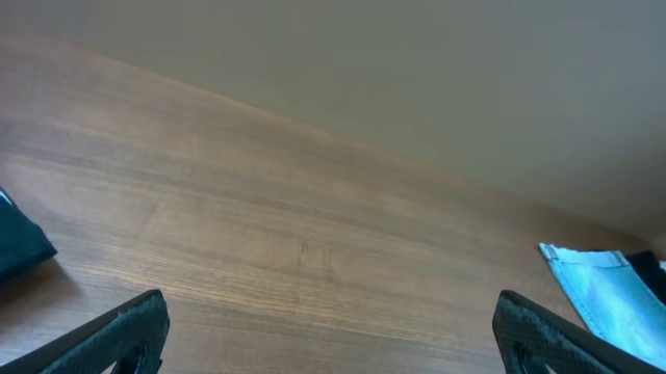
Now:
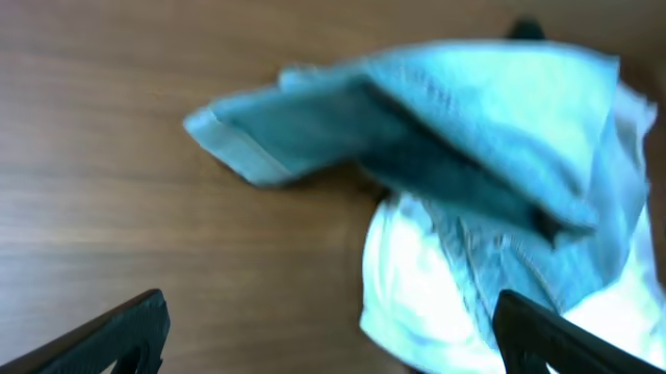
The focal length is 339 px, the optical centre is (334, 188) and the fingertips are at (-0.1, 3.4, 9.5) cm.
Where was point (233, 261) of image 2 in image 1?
[324, 334]
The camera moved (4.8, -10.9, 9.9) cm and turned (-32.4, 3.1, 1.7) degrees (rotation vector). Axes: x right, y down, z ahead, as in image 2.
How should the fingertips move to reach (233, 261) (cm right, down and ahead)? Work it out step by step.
Match in image 1: (324, 334)
Lens distortion: small
Without the rotation = (324, 334) rotated by (32.4, -3.1, -1.7) degrees = (308, 134)
Shift in y = 134 - 261 = -127 px
Pixels from centre = 134 - 188 = -54 px
Depth = (focal length * move down - pixels from centre * move ahead) / shift = (339 * (-10.9) - (-54) * 9.9) / (-127) = (-3695.1 - (-534.6)) / (-127) = -3160.5 / (-127) = 24.9 cm
Right of the camera = (x - centre x) * depth / focal length = (233 - 334) * 24.9 / 339 = -7.4 cm
Down from the camera = (y - centre y) * depth / focal length = (261 - 188) * 24.9 / 339 = 5.4 cm
From the fingertips = (right, down, depth) - fingertips = (-7.4, 5.4, 24.9) - (-0.1, 3.4, 9.5) = (-7.3, 2.0, 15.4) cm
Would the fingertips close on that exact spot? no
